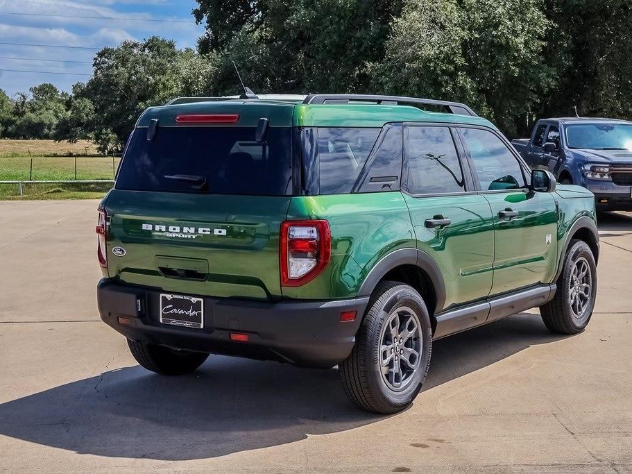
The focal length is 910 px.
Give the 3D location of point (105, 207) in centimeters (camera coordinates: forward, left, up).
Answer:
(577, 133, 18)

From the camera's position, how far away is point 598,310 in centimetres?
880

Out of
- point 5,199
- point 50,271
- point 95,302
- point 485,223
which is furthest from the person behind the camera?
point 5,199

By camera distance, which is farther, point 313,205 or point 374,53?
point 374,53

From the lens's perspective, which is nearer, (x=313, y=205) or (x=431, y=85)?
(x=313, y=205)

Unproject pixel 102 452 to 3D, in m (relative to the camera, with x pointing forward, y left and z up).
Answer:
(4.91, 1.15, -1.15)

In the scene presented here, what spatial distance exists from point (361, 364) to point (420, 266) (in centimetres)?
77

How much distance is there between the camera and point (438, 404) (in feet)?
19.0

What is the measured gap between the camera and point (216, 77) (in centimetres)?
3191

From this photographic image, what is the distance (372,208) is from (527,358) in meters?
2.34

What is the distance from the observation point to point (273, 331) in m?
5.05

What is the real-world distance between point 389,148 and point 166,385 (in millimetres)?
2239

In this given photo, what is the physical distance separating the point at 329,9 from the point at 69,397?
2460cm

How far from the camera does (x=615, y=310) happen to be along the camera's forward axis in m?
8.80

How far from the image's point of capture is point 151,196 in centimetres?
555

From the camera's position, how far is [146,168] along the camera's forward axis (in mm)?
5734

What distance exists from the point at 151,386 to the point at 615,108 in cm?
2499

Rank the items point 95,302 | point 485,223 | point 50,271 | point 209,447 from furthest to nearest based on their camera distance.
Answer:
point 50,271 → point 95,302 → point 485,223 → point 209,447

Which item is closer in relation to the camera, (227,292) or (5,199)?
(227,292)

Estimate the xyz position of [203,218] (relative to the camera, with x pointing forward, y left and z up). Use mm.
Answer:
(5264, 648, 108)

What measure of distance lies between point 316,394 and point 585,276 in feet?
10.1

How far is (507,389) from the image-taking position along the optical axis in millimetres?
6104

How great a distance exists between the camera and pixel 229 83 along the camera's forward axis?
3208 cm
